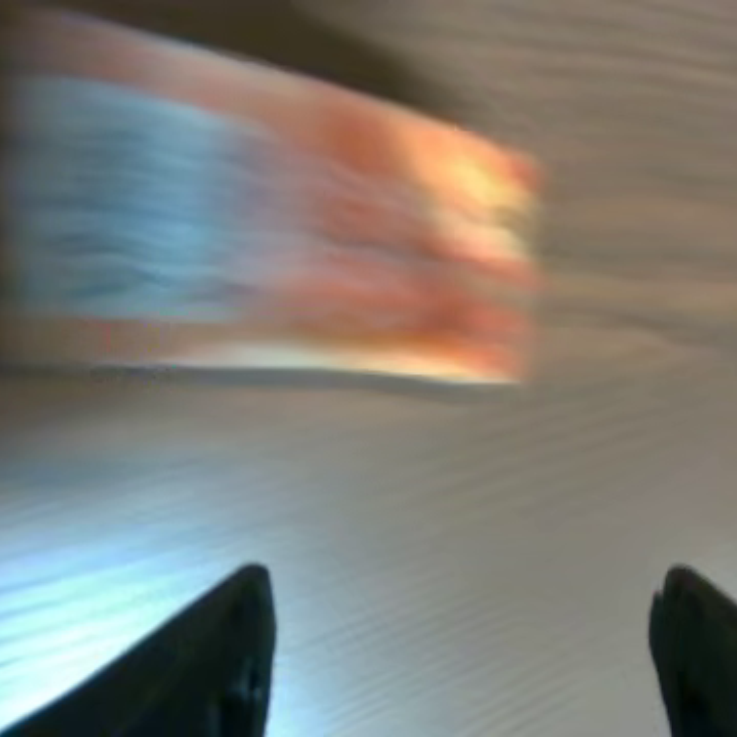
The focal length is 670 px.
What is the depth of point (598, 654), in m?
0.211
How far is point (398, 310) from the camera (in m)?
0.159
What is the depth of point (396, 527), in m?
0.166
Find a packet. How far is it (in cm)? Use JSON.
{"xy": [265, 224], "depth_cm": 14.0}
